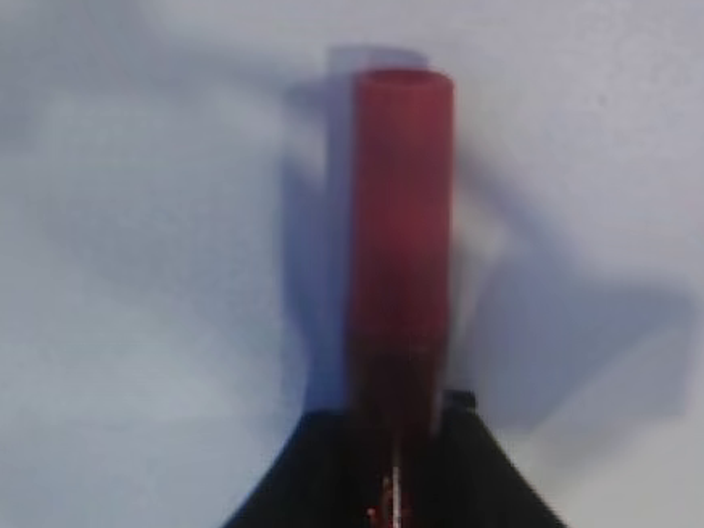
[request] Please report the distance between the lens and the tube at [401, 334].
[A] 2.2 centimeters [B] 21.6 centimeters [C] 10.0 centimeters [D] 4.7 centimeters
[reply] [C]
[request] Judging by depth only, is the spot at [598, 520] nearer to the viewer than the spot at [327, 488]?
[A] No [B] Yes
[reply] [A]
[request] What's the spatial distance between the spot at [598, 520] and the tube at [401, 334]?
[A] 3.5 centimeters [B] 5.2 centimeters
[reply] [B]
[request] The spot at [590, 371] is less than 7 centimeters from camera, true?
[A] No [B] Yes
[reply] [A]
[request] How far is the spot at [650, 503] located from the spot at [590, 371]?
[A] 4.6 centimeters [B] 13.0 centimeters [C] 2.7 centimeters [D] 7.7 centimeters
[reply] [C]
